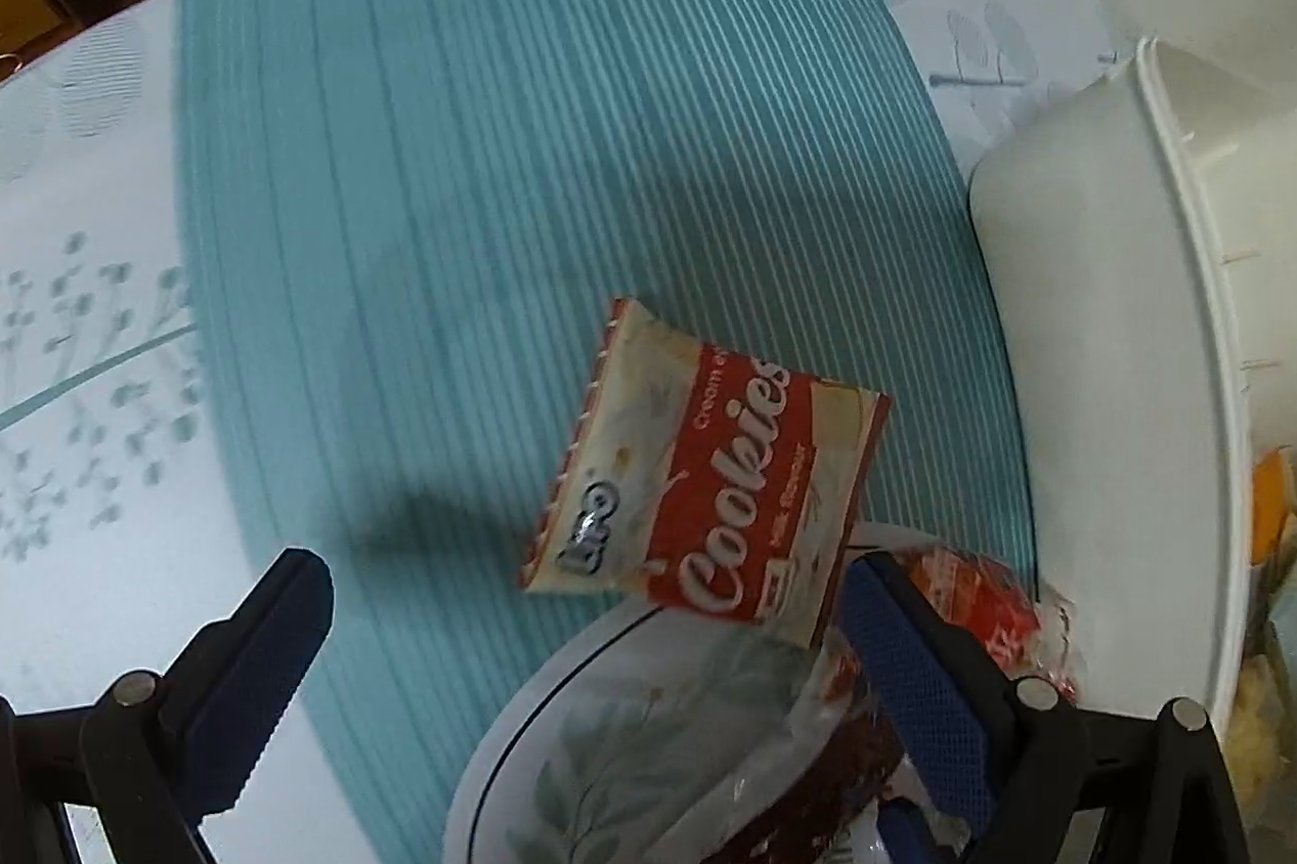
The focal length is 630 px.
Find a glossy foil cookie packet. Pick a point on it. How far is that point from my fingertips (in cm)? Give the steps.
Where the fingertips would meet: pixel (581, 547), depth ≈ 13.1 cm
Glossy foil cookie packet: pixel (711, 475), depth ≈ 13.7 cm
Forward = object depth - fingertip depth = 13.7 - 13.1 = 0.6 cm
Right of the fingertips ≈ 2.9 cm
Down from the fingertips ≈ -1.4 cm
Total distance = √(forward² + right² + down²) = √(0.6² + 2.9² + (-1.4)²) = 3.3 cm
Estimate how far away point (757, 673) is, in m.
0.15
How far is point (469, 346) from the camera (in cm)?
14.3
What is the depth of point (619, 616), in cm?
14.5
